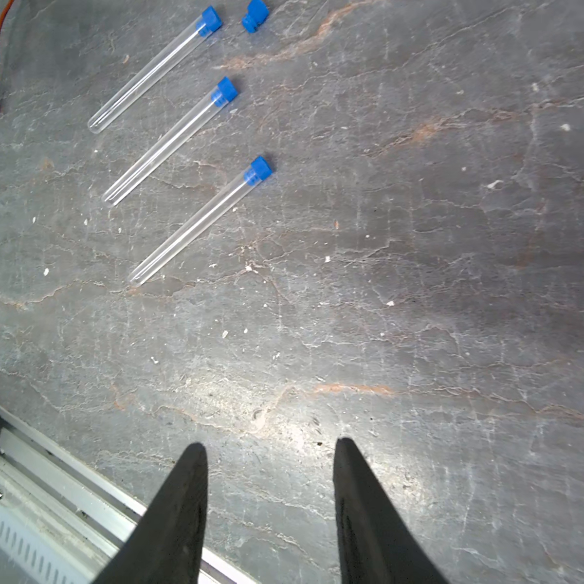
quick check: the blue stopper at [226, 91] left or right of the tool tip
left
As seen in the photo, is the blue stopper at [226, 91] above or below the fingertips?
above
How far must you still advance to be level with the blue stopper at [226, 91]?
0.249 meters
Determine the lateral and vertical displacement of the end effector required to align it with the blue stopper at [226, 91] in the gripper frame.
left: 0.036 meters / up: 0.099 meters
